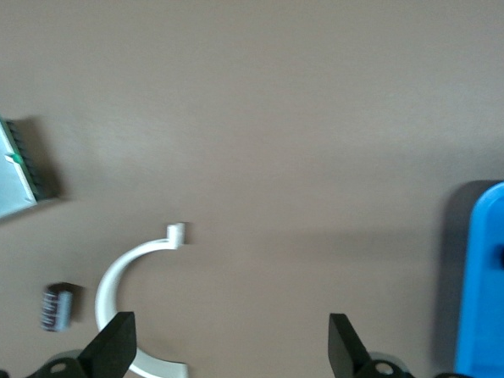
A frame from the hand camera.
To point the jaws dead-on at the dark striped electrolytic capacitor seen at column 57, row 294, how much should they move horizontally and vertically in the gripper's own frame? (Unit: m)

Left: 0.204 m, down: 0.050 m

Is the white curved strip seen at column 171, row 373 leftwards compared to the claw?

Yep

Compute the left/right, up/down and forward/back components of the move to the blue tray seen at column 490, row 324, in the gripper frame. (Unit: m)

Right: 0.275 m, down: 0.086 m, forward: 0.193 m

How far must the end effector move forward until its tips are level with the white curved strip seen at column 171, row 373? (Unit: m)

Around 0.200 m

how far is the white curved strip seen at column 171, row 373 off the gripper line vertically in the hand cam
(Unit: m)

Down: 0.148 m

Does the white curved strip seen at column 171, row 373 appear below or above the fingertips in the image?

Below

